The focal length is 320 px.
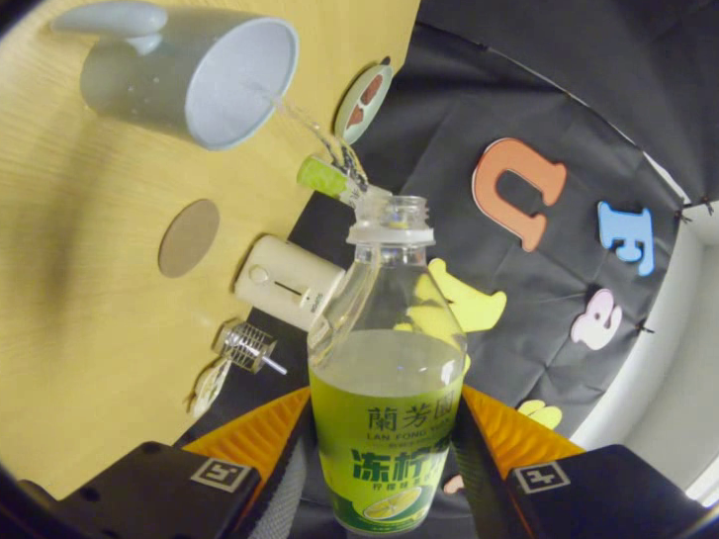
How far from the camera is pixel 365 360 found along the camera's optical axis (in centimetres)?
9.9

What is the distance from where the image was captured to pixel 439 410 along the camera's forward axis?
0.322ft

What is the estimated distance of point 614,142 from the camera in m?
0.717

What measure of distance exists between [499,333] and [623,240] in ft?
1.945

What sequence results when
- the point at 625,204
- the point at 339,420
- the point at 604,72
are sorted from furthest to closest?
the point at 625,204 → the point at 604,72 → the point at 339,420

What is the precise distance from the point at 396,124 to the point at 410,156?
0.106m

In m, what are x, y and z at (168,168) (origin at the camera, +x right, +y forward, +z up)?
(-0.195, 0.263, 0.113)

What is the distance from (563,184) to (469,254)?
39.5cm

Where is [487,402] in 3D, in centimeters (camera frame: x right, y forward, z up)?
(5.1, 11.3, -6.3)

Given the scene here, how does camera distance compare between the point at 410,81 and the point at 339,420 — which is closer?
the point at 339,420

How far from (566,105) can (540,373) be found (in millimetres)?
984

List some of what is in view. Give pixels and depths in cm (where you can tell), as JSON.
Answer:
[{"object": "juice bottle", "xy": [386, 375], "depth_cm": 9.6}, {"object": "thin clear stream", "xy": [313, 130]}, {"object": "small wire-mesh strainer", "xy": [247, 346]}, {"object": "wooden table", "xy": [74, 315]}, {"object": "round patterned disc", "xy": [365, 102]}, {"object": "round brown coaster", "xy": [189, 237]}]

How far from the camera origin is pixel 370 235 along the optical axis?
109 mm

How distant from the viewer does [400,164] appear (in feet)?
2.453

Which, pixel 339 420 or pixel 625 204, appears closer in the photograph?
pixel 339 420

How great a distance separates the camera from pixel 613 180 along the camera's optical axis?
0.761m

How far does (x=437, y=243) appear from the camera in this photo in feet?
2.590

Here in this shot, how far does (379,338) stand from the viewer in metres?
0.101
